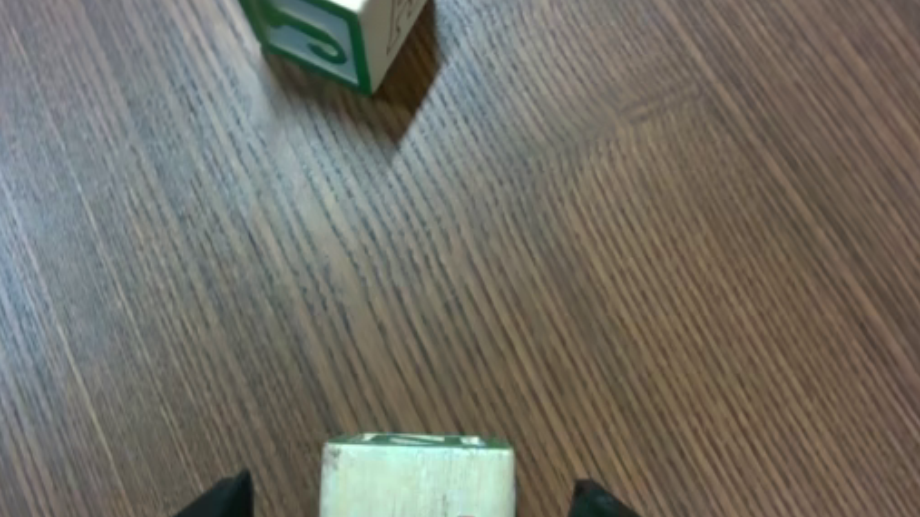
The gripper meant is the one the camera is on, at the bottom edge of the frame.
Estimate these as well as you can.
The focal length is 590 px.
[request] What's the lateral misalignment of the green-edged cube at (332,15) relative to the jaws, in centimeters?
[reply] left by 1.4
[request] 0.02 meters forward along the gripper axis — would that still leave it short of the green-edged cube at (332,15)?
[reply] Yes.
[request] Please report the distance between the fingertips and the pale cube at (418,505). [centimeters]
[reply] 0.7
